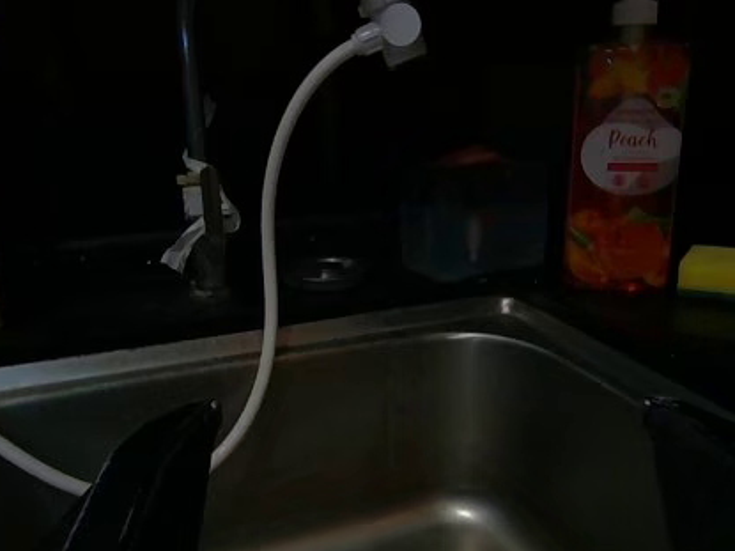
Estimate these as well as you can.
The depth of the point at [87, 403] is 21.7 in.
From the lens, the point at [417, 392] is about 25.2 in away.
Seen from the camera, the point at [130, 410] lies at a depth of 22.3 in.
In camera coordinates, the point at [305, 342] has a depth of 24.1 in.
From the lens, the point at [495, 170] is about 26.0 in away.
